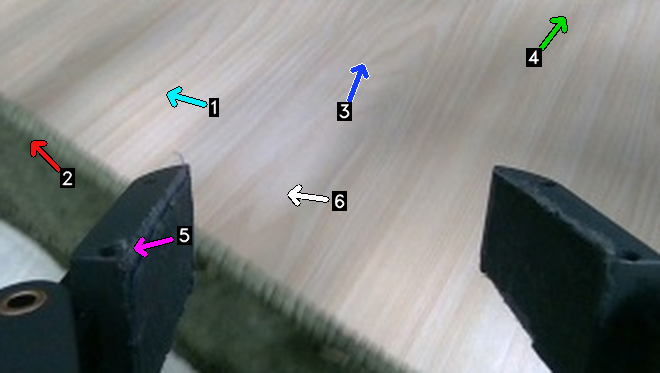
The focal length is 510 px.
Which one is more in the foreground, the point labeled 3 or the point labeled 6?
The point labeled 6.
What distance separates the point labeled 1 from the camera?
Approx. 0.317m.
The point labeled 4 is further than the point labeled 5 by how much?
Approx. 0.345m.
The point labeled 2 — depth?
Approx. 0.153m.
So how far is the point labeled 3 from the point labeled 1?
Approx. 0.134m.
